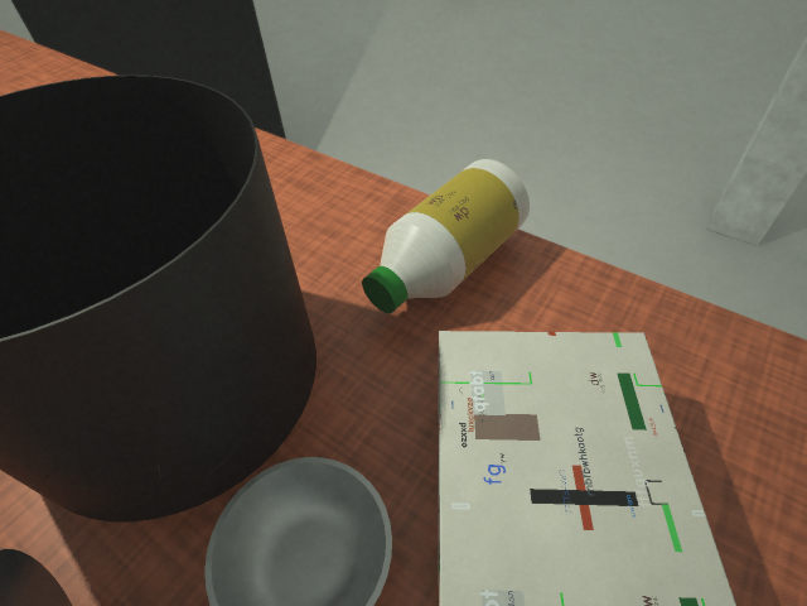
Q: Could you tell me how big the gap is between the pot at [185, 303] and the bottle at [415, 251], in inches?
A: 1.6
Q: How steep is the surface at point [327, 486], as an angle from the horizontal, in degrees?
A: 53
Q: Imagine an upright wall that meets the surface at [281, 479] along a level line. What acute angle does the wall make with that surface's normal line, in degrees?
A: 63
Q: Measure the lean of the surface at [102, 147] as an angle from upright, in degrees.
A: 0
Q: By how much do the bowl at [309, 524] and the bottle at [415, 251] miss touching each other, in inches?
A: 4.2
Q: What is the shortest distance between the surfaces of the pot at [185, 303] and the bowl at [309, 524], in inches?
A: 0.7
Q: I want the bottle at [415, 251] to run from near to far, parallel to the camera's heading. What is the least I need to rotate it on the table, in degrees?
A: 44
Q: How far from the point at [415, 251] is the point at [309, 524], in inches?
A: 6.8
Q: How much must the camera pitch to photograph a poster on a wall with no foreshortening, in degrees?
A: 49
